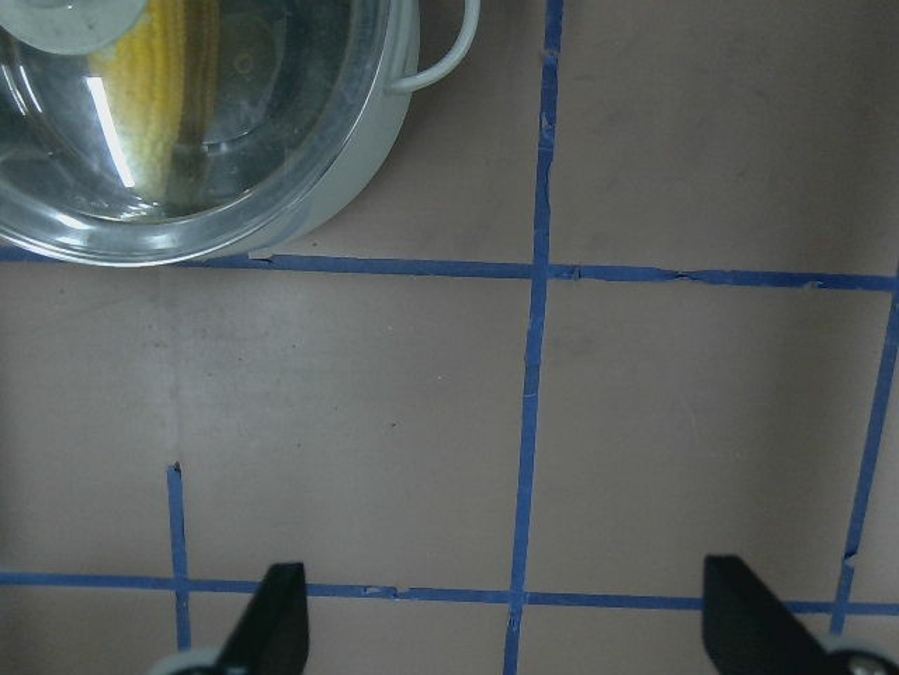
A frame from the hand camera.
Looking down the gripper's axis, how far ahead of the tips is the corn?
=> Around 0.18 m forward.
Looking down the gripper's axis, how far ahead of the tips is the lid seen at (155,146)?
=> Around 0.19 m forward.
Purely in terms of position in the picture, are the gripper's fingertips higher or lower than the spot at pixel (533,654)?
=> In the picture, the gripper's fingertips appear higher than the spot at pixel (533,654).
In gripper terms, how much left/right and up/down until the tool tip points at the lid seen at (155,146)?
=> The move is 0.16 m to the left and 0.13 m up.
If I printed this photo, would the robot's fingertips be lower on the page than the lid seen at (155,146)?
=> Yes.
